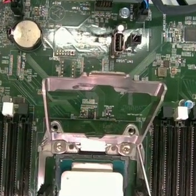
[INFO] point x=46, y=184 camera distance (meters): 0.152
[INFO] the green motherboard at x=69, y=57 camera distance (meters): 0.162
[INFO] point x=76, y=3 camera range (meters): 0.165
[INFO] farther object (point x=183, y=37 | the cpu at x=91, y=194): point x=183, y=37
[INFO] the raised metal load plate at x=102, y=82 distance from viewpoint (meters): 0.164
